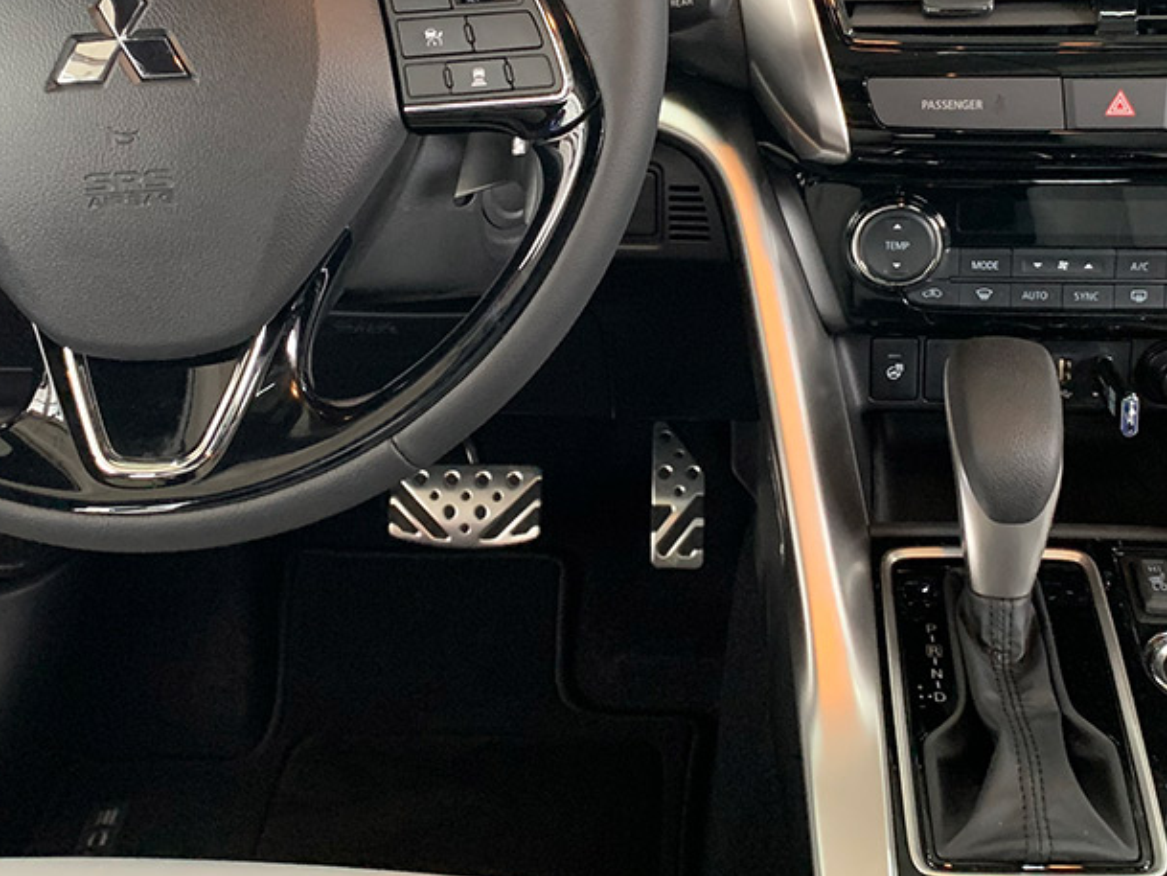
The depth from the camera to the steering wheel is 74.6 centimetres.
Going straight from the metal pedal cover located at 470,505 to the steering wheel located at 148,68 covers 64.3 centimetres.
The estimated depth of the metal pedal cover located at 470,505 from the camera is 133.5 centimetres.
